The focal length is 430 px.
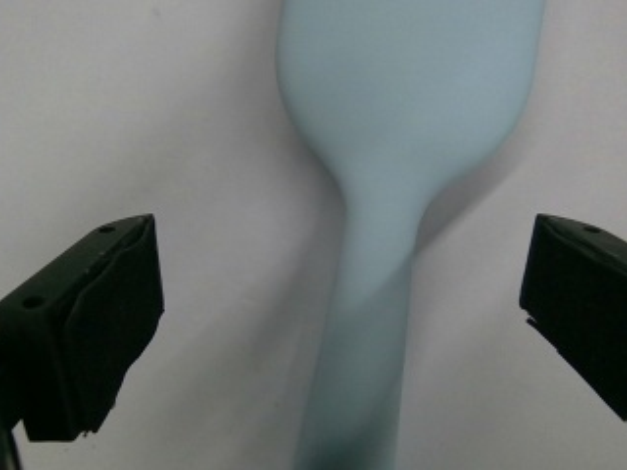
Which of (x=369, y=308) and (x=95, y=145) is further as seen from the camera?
(x=95, y=145)

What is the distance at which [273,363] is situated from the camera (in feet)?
0.464

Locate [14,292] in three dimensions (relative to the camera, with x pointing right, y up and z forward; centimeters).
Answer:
(-4.6, -0.9, 6.4)

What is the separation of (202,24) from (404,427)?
15.5 centimetres

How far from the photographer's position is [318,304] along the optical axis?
0.143 metres

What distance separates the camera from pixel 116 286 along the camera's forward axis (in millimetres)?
76

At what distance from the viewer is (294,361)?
141 millimetres

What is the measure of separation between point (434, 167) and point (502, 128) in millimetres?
21

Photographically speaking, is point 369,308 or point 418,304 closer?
point 369,308

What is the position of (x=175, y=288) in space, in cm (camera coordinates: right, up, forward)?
(-4.6, -1.8, 14.2)

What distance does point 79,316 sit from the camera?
65 millimetres

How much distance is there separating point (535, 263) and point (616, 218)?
8.2 cm

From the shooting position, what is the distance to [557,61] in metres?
0.149

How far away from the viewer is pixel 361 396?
0.114 m

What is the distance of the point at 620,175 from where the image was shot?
14.7 centimetres

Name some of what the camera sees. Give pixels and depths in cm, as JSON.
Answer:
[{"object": "handle", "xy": [371, 324], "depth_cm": 11.5}]

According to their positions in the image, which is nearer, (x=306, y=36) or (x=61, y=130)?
(x=306, y=36)

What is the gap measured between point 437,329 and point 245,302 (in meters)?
0.065
